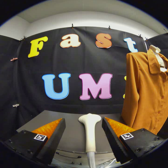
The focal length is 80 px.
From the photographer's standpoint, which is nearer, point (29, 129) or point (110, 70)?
point (29, 129)

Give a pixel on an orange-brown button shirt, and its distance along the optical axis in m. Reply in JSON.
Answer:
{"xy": [148, 93], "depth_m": 0.250}

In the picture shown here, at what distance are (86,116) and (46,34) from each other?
44.88 inches

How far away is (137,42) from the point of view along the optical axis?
2.533ft

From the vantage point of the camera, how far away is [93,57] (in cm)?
78.5

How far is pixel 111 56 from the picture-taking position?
31.01 inches

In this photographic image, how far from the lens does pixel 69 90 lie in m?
0.810

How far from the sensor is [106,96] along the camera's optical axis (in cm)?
80.8

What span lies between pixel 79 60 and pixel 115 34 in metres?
0.692

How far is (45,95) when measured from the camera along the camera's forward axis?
815 mm

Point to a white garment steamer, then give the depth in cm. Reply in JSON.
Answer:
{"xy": [90, 133], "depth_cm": 23.1}

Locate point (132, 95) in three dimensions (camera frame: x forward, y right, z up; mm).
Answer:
(266, 201, -50)

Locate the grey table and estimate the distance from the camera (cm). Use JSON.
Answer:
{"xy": [72, 135], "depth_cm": 25.5}

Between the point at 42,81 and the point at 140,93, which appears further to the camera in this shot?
the point at 42,81

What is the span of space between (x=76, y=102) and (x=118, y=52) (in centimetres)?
83.0

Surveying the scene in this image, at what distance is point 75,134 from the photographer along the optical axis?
0.265 m

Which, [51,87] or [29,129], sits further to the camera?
[51,87]

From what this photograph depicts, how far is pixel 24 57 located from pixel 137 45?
5.325 feet

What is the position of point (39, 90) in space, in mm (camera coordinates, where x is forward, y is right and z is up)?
(807, -538, -90)

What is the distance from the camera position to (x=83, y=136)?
252 mm
